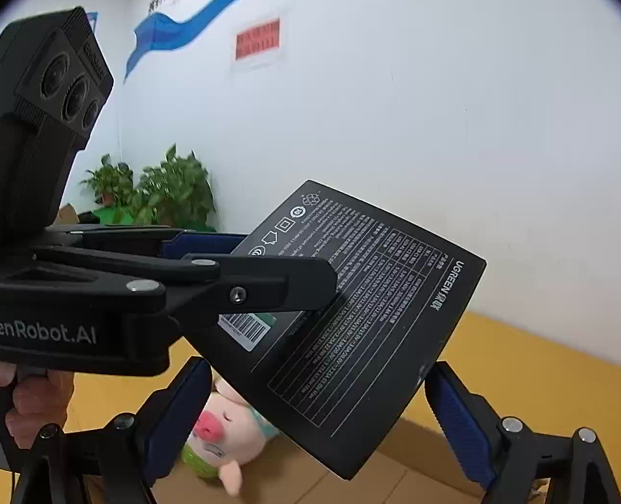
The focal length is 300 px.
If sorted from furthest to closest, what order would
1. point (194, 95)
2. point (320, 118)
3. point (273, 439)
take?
point (194, 95) > point (320, 118) > point (273, 439)

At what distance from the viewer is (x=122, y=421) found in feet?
0.202

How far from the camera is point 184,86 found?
1166 millimetres

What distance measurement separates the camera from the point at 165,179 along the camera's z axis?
1.097 m

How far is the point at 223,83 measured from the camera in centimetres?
100.3

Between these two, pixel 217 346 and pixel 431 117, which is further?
pixel 431 117

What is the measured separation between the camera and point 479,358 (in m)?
0.503

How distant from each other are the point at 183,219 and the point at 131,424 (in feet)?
3.909

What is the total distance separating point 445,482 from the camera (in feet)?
0.877

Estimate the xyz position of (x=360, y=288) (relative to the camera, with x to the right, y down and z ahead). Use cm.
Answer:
(1.8, 1.3, 10.8)

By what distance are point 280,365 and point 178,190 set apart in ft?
3.752

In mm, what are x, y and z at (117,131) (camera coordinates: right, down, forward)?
(-1486, -968, 1815)

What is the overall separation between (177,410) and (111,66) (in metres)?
2.531

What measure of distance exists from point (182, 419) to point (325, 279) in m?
0.064

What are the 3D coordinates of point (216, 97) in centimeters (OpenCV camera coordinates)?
(-38.0, -63.1, 104.9)

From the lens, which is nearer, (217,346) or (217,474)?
(217,346)

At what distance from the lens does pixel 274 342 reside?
10.2 centimetres

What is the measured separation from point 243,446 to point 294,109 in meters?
0.870

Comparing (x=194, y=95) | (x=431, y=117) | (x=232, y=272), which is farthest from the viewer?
(x=194, y=95)

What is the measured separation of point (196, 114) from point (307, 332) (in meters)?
1.338

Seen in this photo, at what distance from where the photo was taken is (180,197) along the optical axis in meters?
1.065

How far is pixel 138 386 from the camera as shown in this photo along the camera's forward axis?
422 mm
